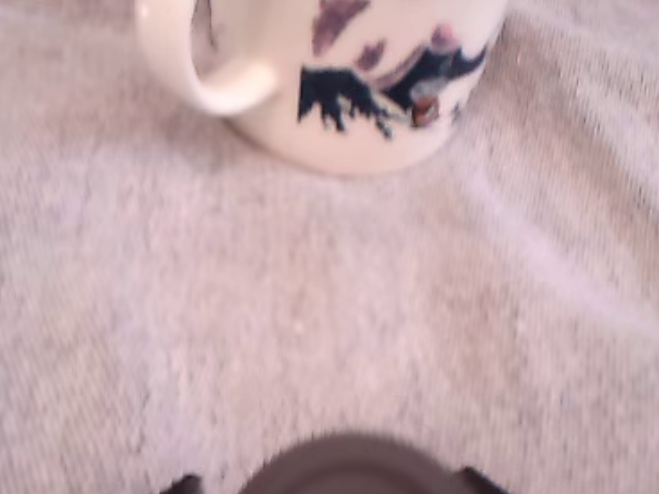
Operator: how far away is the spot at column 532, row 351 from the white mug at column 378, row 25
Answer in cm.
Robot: Straight-line distance, the white mug at column 378, row 25 to the spot at column 532, row 351: 7.5 centimetres.
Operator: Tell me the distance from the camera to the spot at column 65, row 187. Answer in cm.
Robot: Relative to the camera, the spot at column 65, row 187 sits at a depth of 18.4 centimetres.
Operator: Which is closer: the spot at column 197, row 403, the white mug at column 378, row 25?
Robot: Of the spot at column 197, row 403 and the white mug at column 378, row 25, the lower depth value goes to the spot at column 197, row 403.
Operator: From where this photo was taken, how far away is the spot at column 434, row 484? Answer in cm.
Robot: Seen from the camera, the spot at column 434, row 484 lies at a depth of 10.1 centimetres.
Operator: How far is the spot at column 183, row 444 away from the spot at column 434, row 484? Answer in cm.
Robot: The distance from the spot at column 183, row 444 to the spot at column 434, row 484 is 5.6 centimetres.
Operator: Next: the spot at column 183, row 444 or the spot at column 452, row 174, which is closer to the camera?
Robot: Comparing how far the spot at column 183, row 444 and the spot at column 452, row 174 are from the camera, the nearer is the spot at column 183, row 444.
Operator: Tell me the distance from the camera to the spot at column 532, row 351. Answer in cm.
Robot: Measured from the camera, the spot at column 532, row 351 is 16.8 centimetres away.
